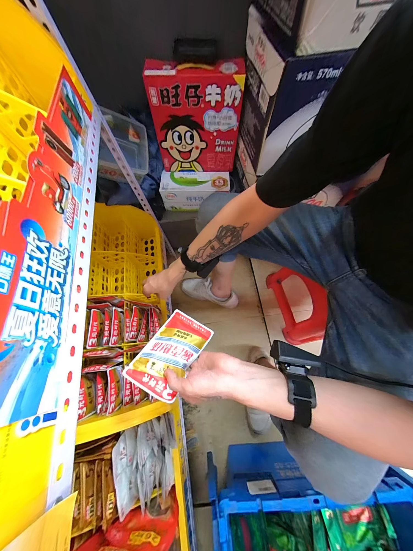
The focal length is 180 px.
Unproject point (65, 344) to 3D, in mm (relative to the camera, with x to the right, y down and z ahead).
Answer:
(-152, 74, 196)

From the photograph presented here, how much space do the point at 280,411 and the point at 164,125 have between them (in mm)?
777

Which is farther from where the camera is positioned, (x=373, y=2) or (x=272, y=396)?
(x=373, y=2)

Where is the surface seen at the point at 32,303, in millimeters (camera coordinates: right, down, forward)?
(-161, 26, 168)

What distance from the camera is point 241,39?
51.5cm

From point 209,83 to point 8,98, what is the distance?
17.71 inches

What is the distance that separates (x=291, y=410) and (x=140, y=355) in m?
0.251

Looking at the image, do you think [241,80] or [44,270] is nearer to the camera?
[44,270]

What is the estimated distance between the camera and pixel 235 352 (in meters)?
0.814

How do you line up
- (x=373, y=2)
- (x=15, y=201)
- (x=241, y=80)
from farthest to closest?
(x=241, y=80) > (x=373, y=2) > (x=15, y=201)

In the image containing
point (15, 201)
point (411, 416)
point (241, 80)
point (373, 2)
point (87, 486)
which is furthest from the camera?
point (241, 80)

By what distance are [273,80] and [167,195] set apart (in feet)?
1.515

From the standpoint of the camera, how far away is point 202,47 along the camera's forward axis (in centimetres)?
47.6

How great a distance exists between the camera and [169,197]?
0.722 meters

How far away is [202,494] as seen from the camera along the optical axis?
0.631 meters

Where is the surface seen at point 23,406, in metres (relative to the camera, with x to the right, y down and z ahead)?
(-0.144, 0.103, 0.143)

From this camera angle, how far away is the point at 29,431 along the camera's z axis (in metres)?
0.146

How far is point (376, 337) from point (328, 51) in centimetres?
51.8

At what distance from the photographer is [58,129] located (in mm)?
260

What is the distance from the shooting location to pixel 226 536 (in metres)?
0.348

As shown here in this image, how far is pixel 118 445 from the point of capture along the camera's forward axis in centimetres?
41.1

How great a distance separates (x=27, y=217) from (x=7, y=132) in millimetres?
243

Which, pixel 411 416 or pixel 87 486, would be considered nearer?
pixel 411 416
